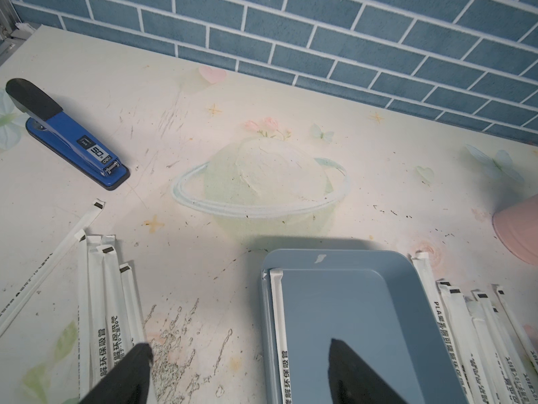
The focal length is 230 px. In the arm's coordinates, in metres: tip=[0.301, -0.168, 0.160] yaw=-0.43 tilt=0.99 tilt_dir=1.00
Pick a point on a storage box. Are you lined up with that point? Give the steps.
Storage box: pixel (325, 253)
Spot straight below the gripper: (208, 347)
Offset right in the image ~ 0.124 m
Offset up in the image ~ 0.087 m
Image right, in the arm's axes = (cos(yaw), sin(yaw)) = (cos(-0.43), sin(-0.43)) = (0.909, -0.417)
Image up, in the arm's axes = (-sin(yaw), cos(yaw)) = (0.417, 0.909)
Move = offset right * image right + offset up * image up = 0.124 * (0.909, -0.417) + 0.087 * (0.417, 0.909) = (0.149, 0.027) m
Goal = tip + move = (0.301, -0.168) + (0.149, 0.027) = (0.450, -0.141) m
Distance to move = sqrt(0.149**2 + 0.027**2) = 0.151 m
Lined up (within 0.02 m)? 0.151 >= 0.02, so no
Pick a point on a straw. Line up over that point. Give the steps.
Straw: pixel (278, 315)
Spot straight below the gripper: (208, 347)
Offset right in the image ~ 0.072 m
Offset up in the image ~ 0.028 m
Image right, in the arm's axes = (cos(yaw), sin(yaw)) = (cos(-0.43), sin(-0.43)) = (0.909, -0.417)
Image up, in the arm's axes = (-sin(yaw), cos(yaw)) = (0.417, 0.909)
Move = offset right * image right + offset up * image up = 0.072 * (0.909, -0.417) + 0.028 * (0.417, 0.909) = (0.077, -0.005) m
Goal = tip + move = (0.301, -0.168) + (0.077, -0.005) = (0.378, -0.173) m
Distance to move = sqrt(0.077**2 + (-0.005)**2) = 0.077 m
Lined up already (within 0.02 m)? 0.077 >= 0.02, so no
